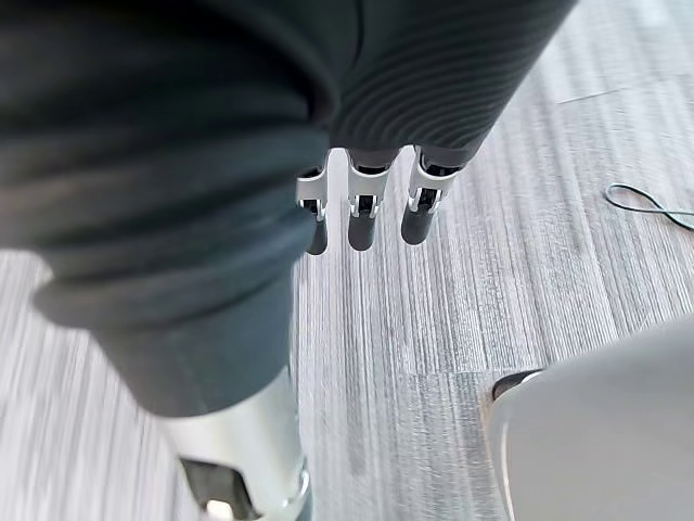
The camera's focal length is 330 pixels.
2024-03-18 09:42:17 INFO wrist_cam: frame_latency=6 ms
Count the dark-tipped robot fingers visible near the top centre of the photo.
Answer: There are three dark-tipped fingers there.
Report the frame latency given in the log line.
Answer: 6 ms
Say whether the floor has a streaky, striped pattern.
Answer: Yes, the floor has a streaky, striped pattern.
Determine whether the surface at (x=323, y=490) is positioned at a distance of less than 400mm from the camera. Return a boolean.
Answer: False
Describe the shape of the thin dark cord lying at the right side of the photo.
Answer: It curves into a narrow loop, with its ends crossing over each other.
